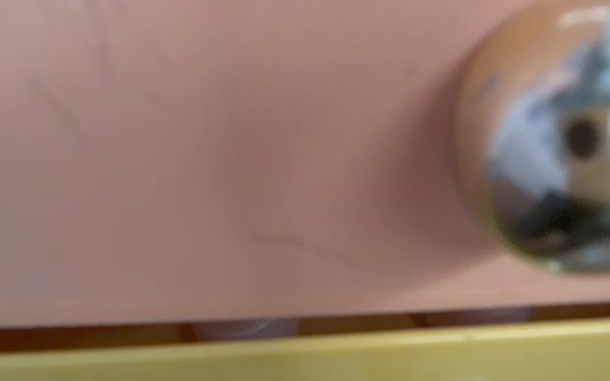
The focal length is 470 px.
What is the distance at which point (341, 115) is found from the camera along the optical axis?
0.163 ft

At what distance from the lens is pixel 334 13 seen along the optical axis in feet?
0.148

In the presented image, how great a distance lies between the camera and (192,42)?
0.155ft

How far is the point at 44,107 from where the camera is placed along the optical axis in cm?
5.2

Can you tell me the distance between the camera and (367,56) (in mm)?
47

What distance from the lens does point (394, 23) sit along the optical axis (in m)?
0.045

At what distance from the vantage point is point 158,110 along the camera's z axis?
51mm

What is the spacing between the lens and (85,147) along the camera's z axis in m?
0.053

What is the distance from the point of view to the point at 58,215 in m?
0.058
